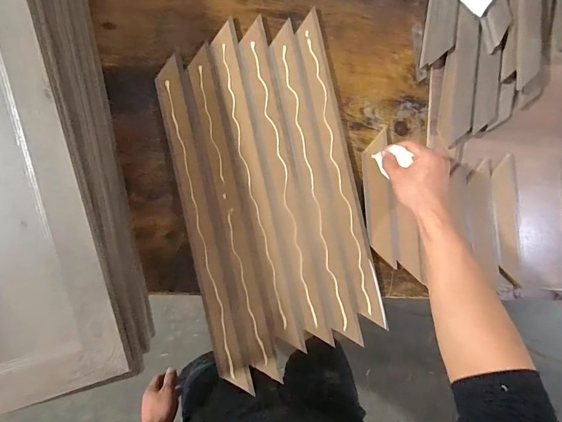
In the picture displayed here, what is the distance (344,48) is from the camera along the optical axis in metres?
0.57

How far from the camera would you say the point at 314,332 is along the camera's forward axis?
0.53 meters

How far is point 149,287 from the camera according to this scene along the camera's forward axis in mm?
513

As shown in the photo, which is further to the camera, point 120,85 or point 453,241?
point 120,85

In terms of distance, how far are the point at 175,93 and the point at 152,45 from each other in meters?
0.08

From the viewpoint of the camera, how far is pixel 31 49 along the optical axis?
348mm

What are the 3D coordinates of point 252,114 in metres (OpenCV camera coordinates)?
(-0.044, -0.150, 0.543)

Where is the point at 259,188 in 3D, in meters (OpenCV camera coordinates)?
(-0.033, -0.034, 0.539)

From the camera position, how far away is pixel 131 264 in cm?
44.9

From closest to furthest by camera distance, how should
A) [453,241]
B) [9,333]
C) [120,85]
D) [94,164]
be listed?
[9,333] < [94,164] < [453,241] < [120,85]

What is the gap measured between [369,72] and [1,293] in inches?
22.20

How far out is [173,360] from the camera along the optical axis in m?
1.37

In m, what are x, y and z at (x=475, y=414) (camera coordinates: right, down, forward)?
(0.186, 0.195, 0.333)

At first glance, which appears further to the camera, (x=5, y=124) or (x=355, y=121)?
(x=355, y=121)

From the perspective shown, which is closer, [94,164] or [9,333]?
[9,333]

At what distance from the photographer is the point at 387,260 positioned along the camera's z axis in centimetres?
56.6

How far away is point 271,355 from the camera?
52.4 centimetres

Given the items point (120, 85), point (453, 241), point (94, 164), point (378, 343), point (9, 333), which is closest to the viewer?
point (9, 333)

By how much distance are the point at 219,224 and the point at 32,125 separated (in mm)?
258

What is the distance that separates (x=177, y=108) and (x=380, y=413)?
1.40m

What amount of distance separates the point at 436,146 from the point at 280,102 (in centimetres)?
27.5

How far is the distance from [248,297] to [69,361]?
243mm

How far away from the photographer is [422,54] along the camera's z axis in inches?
23.33
